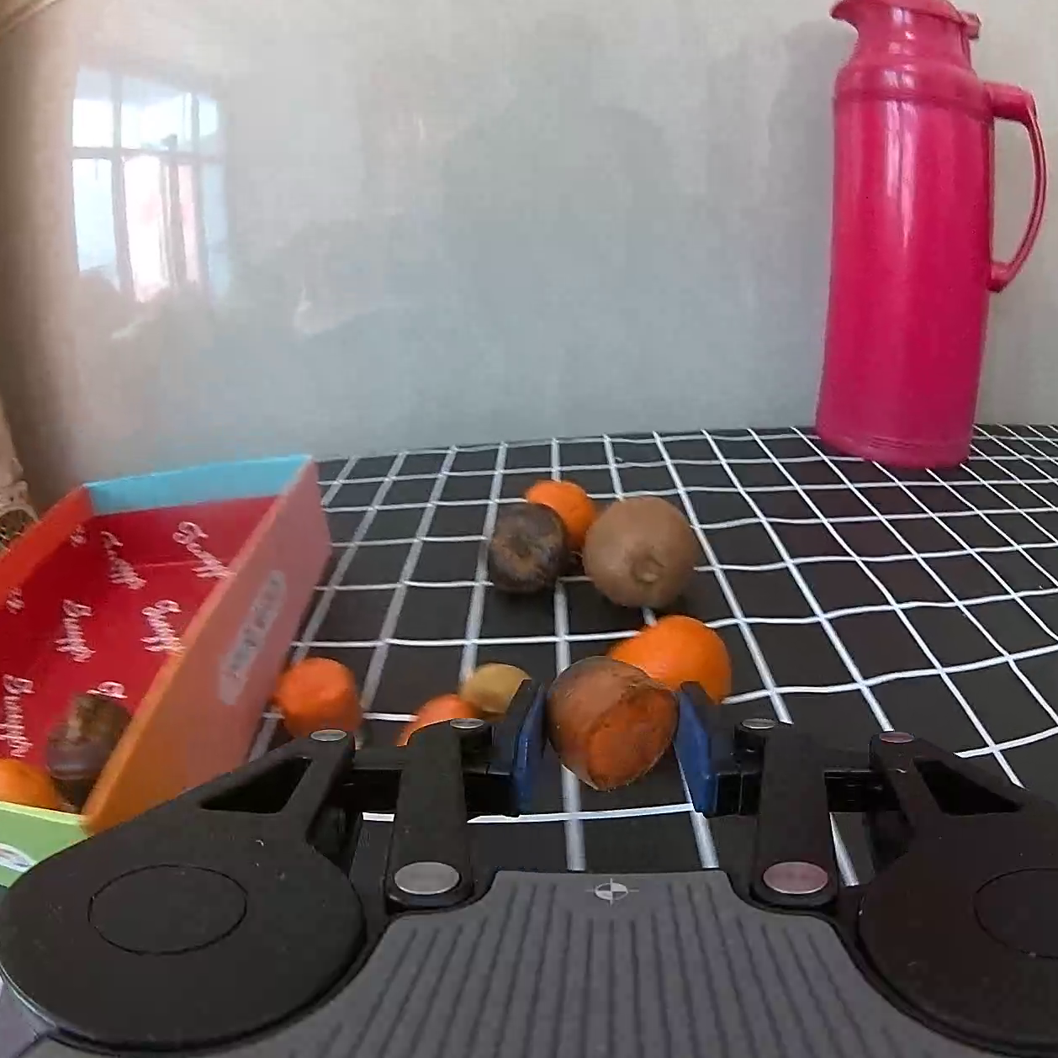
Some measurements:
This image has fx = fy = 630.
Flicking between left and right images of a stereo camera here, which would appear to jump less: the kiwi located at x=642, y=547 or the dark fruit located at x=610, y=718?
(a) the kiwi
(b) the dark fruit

(a)

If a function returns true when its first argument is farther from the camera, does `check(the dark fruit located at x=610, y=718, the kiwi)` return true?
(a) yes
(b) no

(b)

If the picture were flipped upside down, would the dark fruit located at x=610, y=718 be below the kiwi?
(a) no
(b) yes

(a)

